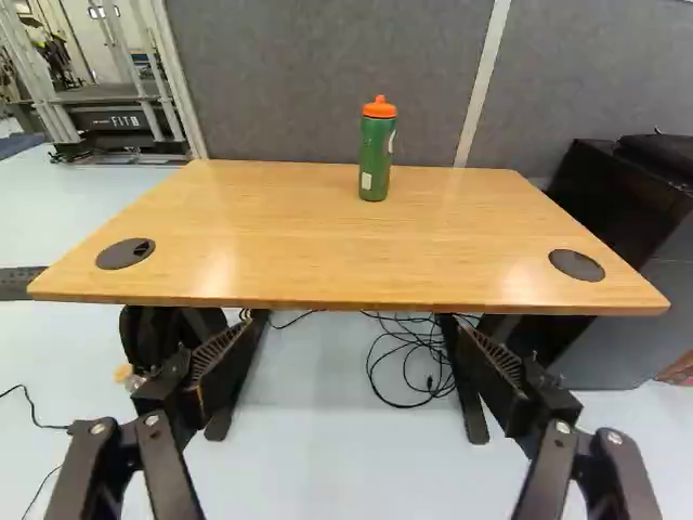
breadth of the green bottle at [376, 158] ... 7.1 cm
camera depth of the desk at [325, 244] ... 49.8 cm
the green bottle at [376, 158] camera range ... 56.5 cm
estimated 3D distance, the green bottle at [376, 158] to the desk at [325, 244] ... 22.9 cm
